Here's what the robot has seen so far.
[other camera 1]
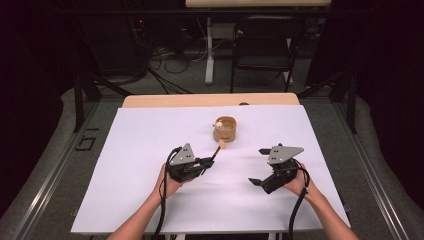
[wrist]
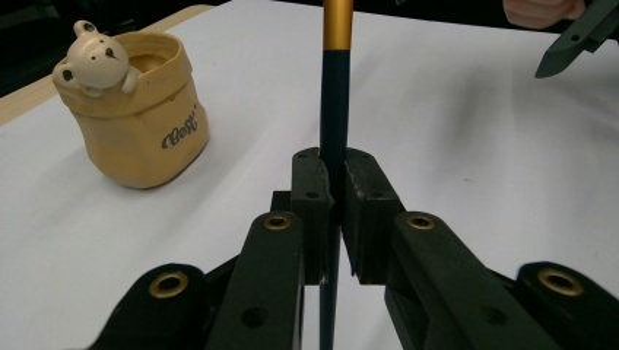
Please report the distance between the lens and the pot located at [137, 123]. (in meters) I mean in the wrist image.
The pot located at [137, 123] sits 0.186 m from the camera.
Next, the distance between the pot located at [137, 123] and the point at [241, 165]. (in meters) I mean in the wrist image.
The segment joining the pot located at [137, 123] and the point at [241, 165] has a length of 0.075 m.
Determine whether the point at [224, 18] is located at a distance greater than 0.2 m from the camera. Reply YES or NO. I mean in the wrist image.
YES
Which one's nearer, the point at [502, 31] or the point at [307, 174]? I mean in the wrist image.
Between the point at [502, 31] and the point at [307, 174], the one closer to the camera is the point at [307, 174].
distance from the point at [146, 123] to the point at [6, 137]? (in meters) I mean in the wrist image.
The 3D distance between the point at [146, 123] and the point at [6, 137] comes to 0.176 m.
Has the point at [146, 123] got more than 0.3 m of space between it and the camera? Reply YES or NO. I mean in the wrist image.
NO
